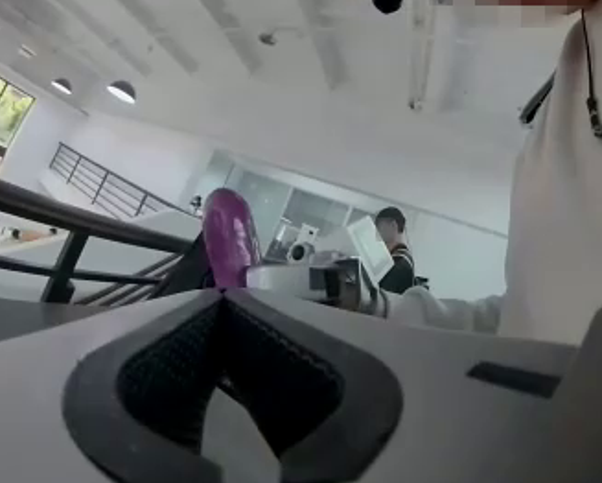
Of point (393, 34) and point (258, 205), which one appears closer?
point (393, 34)

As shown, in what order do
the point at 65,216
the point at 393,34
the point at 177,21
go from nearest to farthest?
the point at 65,216 < the point at 393,34 < the point at 177,21

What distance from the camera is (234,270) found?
0.752 feet

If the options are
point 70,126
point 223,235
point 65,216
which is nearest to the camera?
point 223,235

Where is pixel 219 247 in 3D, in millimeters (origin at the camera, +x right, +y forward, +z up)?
(-67, 234, -7)

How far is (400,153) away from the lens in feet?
11.461

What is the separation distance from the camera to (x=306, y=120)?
3.873m

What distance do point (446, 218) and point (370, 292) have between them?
345.8 cm

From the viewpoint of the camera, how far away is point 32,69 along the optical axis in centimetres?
321.0

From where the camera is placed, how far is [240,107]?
4.141 m

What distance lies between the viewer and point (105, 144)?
4800 mm

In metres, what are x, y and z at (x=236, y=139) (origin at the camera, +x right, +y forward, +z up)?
(-0.984, 4.115, 1.592)

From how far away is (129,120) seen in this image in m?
4.731

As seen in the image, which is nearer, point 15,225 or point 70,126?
point 15,225

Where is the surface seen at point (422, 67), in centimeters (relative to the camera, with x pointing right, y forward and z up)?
(132.8, 246.3, 163.7)

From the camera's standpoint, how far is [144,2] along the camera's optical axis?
261.8cm

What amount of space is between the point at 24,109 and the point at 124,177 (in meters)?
3.271

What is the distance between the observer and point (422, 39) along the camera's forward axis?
6.914 feet

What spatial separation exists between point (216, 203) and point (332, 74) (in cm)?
378.3

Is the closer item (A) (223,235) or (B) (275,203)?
(A) (223,235)

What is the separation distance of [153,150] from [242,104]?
1.990m

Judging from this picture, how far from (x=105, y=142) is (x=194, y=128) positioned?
2.441m

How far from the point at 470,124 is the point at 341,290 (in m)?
3.951
